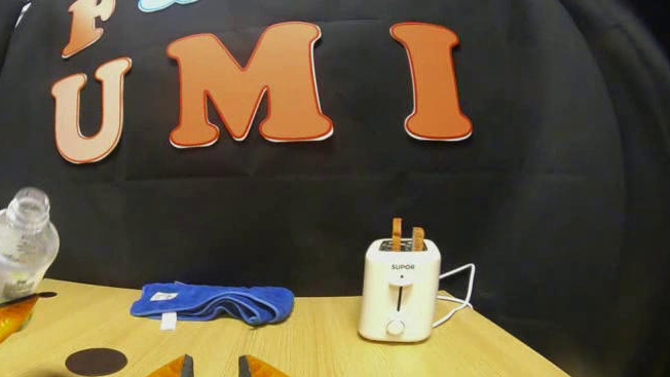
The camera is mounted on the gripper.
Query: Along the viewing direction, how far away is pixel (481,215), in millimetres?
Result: 654 millimeters
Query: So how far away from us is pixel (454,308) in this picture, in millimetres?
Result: 595 millimeters
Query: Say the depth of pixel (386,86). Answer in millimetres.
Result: 650 millimeters
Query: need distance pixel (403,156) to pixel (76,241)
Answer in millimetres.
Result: 836 millimeters
